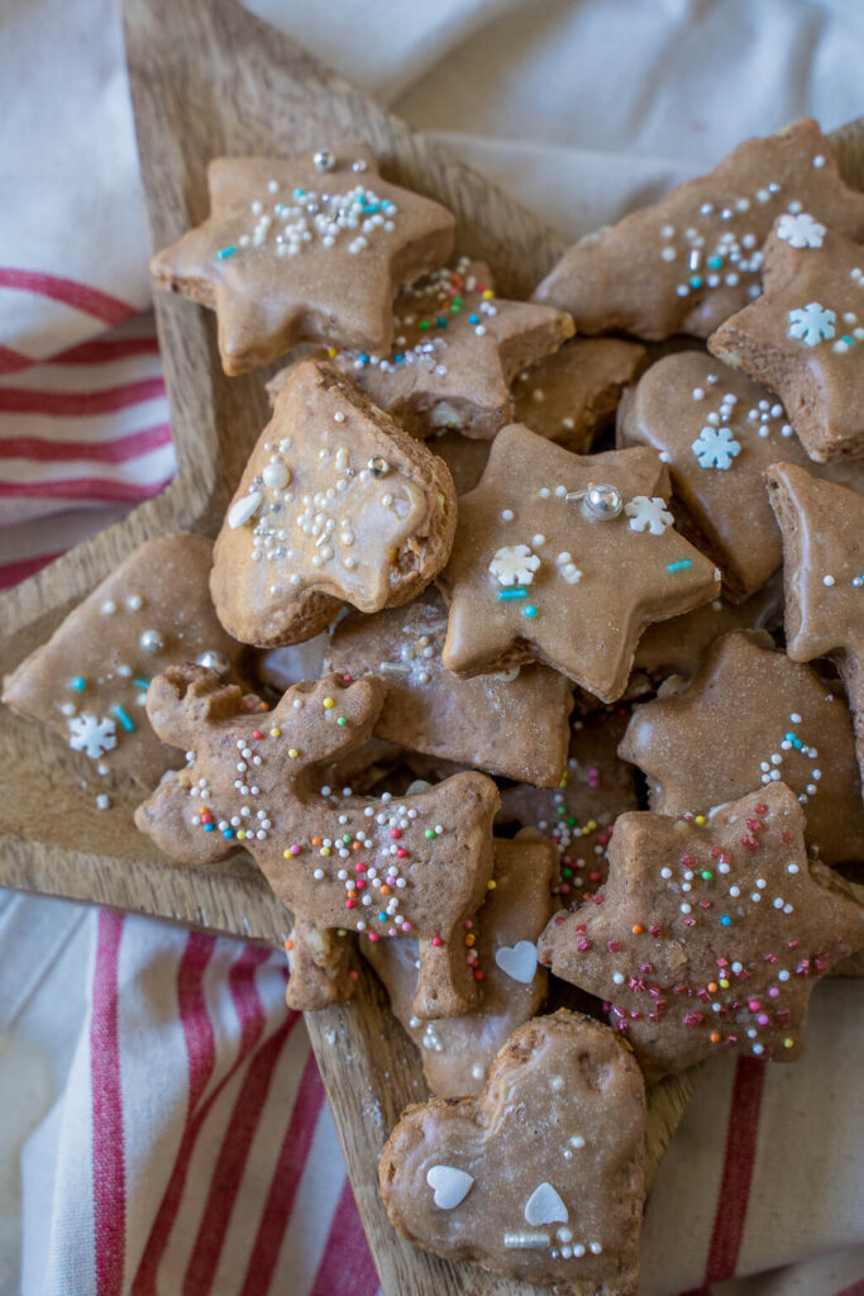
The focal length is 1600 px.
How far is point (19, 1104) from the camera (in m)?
0.310
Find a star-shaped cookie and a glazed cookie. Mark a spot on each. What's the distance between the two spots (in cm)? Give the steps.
Star-shaped cookie: at (304, 253), depth ≈ 27.6 cm
Glazed cookie: at (324, 829), depth ≈ 26.1 cm
Gap across the image ≈ 9.8 cm
Depth gap = 27.6 - 26.1 = 1.5 cm
Distance = √(gap across the image² + depth gap²) = √(9.8² + 1.5²) = 9.9 cm
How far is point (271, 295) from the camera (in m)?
0.275
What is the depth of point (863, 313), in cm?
26.5
